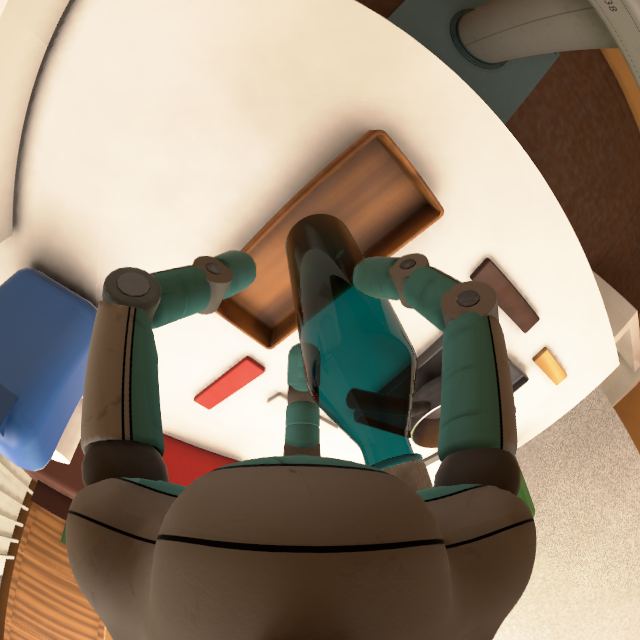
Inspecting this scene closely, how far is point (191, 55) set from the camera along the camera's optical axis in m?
0.148

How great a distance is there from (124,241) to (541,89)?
5.048 ft

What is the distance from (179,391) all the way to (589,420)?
173.8cm

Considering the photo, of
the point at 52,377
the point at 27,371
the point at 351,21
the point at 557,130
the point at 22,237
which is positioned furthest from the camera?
the point at 557,130

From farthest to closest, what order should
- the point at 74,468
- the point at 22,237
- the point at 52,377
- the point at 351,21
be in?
the point at 74,468
the point at 22,237
the point at 52,377
the point at 351,21

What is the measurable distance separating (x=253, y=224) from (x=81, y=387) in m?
0.299

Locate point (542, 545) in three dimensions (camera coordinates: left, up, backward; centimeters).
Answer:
(-112.3, -113.9, -79.8)

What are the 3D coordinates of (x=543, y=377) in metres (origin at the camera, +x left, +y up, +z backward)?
(-0.418, -0.107, -0.413)

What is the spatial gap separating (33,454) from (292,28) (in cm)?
45.6

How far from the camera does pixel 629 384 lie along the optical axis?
116.8cm

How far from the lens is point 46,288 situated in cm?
23.3

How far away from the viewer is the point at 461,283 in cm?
10.0

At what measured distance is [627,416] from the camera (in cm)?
128.2

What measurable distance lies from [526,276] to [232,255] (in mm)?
334

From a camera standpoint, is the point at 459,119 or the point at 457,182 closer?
the point at 459,119

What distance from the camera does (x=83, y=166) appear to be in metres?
0.192

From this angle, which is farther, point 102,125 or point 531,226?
point 531,226

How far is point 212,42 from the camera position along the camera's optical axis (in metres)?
0.143

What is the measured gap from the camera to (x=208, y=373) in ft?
1.217

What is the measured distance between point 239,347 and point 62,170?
30.7 cm

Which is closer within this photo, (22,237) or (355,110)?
(355,110)

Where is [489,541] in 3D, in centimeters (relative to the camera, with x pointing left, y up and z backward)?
(-3.0, -4.0, -3.4)

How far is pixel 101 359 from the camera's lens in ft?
0.200
